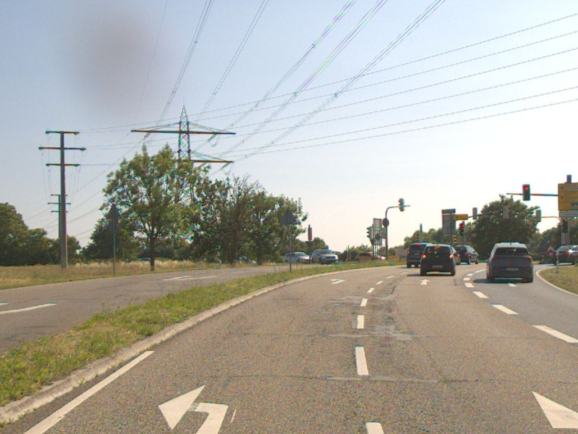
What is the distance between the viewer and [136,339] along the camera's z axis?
43.5ft

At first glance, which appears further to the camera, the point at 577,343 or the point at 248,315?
the point at 248,315

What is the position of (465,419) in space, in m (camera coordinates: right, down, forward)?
(1.58, 1.73, 8.10)

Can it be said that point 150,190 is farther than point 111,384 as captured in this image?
Yes

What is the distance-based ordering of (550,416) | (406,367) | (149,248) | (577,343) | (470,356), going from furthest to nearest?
(149,248) > (577,343) > (470,356) > (406,367) > (550,416)

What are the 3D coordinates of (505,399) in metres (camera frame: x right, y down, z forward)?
(2.19, 1.76, 9.14)

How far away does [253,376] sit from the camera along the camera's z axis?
34.9 feet

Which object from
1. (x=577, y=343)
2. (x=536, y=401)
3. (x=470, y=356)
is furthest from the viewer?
(x=577, y=343)

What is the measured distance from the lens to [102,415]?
8093mm

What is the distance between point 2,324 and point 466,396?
35.6 feet

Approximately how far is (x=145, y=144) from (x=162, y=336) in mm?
39999

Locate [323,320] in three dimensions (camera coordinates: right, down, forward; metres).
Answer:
(0.70, 2.00, 18.35)

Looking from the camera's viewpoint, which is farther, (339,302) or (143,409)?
(339,302)

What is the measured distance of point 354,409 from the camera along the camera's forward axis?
27.9ft

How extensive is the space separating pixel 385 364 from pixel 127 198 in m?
44.2

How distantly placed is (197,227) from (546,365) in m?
55.2

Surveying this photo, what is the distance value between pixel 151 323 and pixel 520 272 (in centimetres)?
2370

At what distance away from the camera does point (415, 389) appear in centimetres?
976

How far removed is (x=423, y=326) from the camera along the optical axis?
17.1 m

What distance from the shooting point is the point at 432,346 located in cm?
1396

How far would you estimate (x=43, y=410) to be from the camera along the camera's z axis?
27.5 feet

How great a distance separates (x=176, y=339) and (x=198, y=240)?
53469 millimetres

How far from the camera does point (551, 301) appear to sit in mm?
24605
